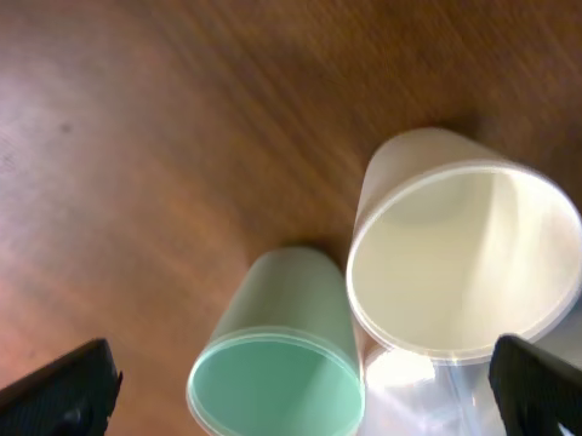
Prompt: Estimate how far from the lens the mint green cup at <277, 365> is.
Response: Looks like 0.216 m.

Prompt: Find the depth of the cream cup at <464, 259>.
Response: 0.178 m from the camera.

Prompt: Between the mint green cup at <277, 365> and the point at <502, 405>, how far is it?
Response: Somewhere around 0.144 m.

Prompt: Taking 0.3 m as the threshold, is the point at <194, 21> beyond it from the camera? Reply YES or NO.
Response: NO

Prompt: Work out which of the point at <353, 194> and the point at <195, 403> is closer to the camera.
Response: The point at <195, 403>, by the look of it.

Prompt: Does the point at <502, 405> lie beyond 0.15 m of the camera? Reply YES or NO.
Response: NO

